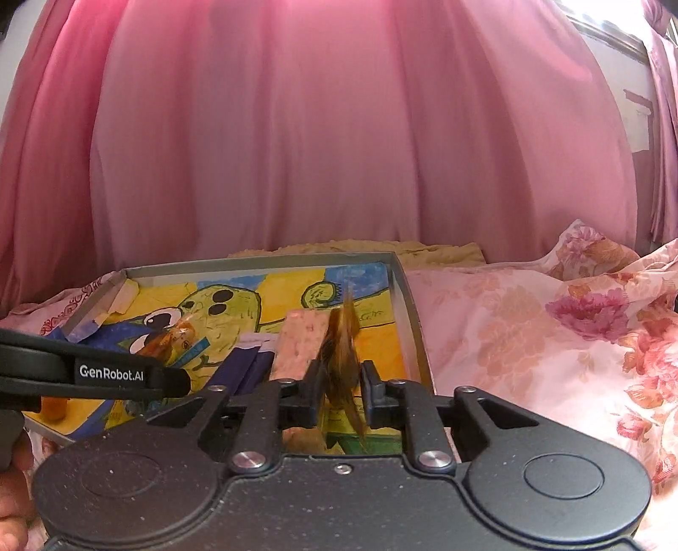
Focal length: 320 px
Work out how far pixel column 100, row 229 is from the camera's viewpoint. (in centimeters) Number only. 46.0
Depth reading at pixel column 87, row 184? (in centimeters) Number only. 42.8
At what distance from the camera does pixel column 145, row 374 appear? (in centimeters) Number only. 11.1
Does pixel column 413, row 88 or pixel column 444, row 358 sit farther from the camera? pixel column 413, row 88
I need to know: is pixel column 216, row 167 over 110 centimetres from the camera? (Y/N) N
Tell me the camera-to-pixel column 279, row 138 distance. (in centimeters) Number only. 43.9
